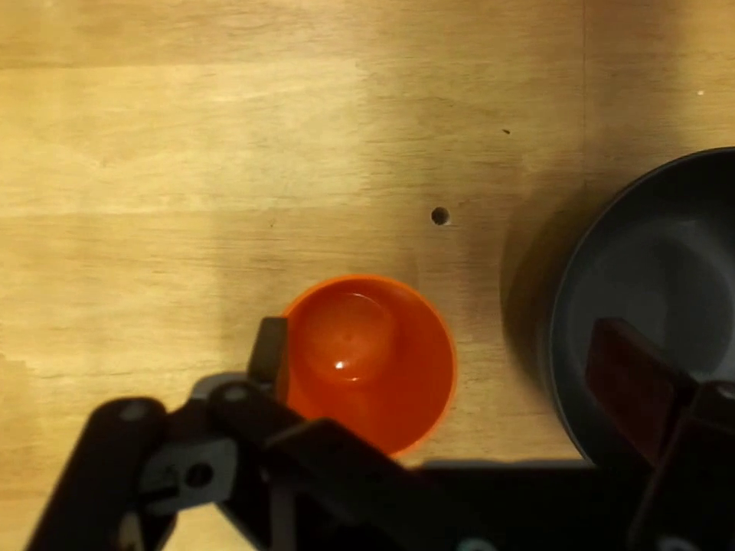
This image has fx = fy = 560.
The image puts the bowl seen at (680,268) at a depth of 12.4 inches.
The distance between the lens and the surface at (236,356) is 11.9 inches.
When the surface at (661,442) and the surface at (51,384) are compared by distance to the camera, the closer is the surface at (661,442).
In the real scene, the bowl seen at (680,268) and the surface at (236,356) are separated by 9.7 inches, point to point.
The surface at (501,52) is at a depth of 12.1 inches.
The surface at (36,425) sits 11.7 inches from the camera.
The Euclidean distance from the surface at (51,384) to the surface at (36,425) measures 1.0 inches.
